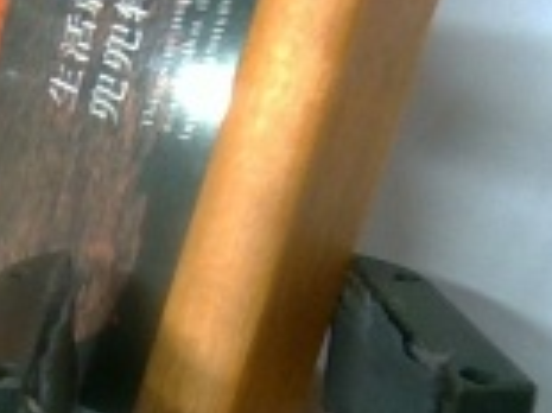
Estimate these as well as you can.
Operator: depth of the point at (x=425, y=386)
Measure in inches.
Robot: ~3.1 in
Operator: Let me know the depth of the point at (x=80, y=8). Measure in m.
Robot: ~0.105 m
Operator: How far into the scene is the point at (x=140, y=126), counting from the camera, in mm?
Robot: ~95 mm
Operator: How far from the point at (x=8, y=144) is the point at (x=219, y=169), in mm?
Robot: ~44 mm
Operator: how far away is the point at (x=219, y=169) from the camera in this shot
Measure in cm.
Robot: ~8.5 cm
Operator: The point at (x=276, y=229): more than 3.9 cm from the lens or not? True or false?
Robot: True
